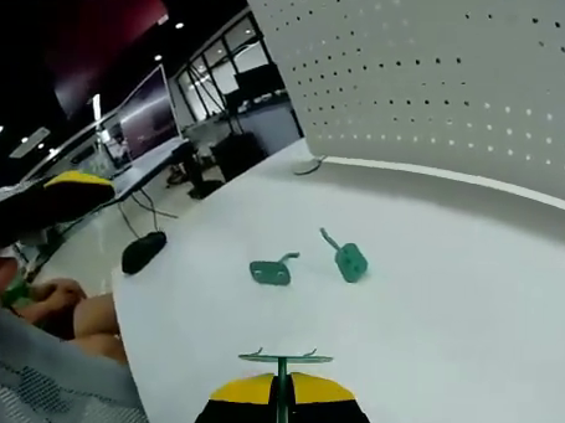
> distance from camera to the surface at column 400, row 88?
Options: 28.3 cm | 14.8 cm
28.3 cm
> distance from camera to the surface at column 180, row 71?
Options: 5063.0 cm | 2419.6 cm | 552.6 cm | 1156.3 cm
552.6 cm
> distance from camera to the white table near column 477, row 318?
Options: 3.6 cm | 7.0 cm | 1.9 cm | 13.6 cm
13.6 cm
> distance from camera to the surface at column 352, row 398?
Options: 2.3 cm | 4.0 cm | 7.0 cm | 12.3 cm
7.0 cm
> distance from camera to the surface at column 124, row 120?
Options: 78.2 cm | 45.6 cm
78.2 cm
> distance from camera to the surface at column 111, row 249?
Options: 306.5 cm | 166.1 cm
306.5 cm
